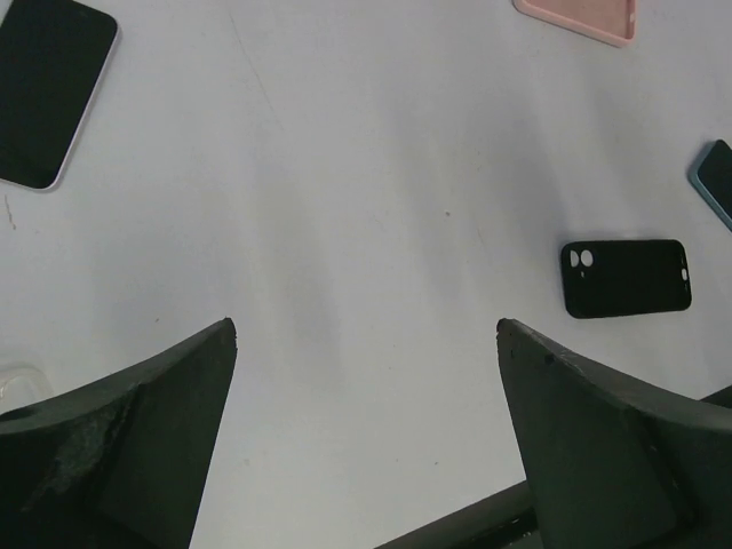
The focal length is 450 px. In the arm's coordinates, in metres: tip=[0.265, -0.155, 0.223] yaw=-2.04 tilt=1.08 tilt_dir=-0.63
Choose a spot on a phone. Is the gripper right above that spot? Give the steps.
Phone: pixel (46, 93)
Going straight down, the gripper lands at: (291, 347)
Gap right in the picture ≈ -0.184 m
Gap up in the picture ≈ 0.181 m
Picture right, in the arm's axes = (cos(yaw), sin(yaw)) = (cos(-2.04), sin(-2.04)) = (-0.452, -0.892)
Picture up, in the arm's axes = (-sin(yaw), cos(yaw)) = (0.892, -0.452)
Move = gap right * picture right + gap up * picture up = -0.184 * (-0.452, -0.892) + 0.181 * (0.892, -0.452) = (0.245, 0.082) m
Target = tip + move = (0.265, -0.155) + (0.245, 0.082) = (0.510, -0.073) m
Distance to move = sqrt(0.245^2 + 0.082^2) = 0.258 m
Lined up (within 0.02 m)? 0.258 >= 0.02, so no
